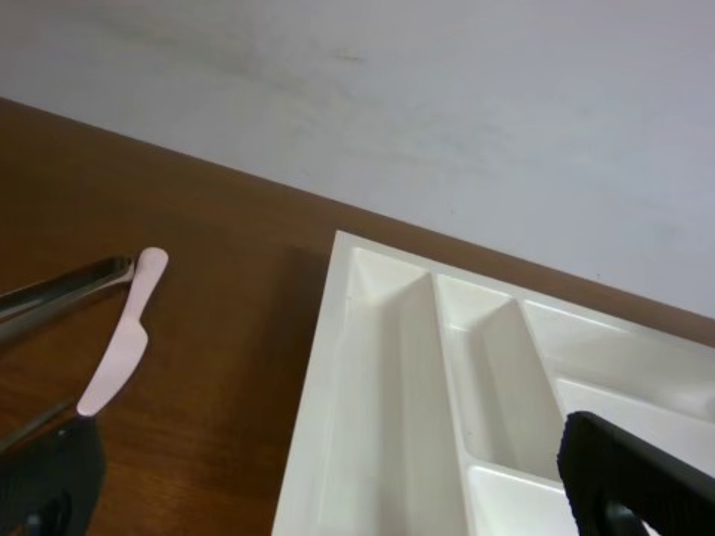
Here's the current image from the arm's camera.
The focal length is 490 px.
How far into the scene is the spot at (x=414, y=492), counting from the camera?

Around 28.1 cm.

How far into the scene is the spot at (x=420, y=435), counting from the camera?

Around 30.7 cm.

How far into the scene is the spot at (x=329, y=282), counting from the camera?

Around 36.7 cm.

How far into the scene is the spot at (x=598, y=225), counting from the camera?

Around 63.8 cm.

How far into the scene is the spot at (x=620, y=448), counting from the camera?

Around 7.9 cm.

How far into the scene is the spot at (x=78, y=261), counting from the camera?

Around 36.9 cm.

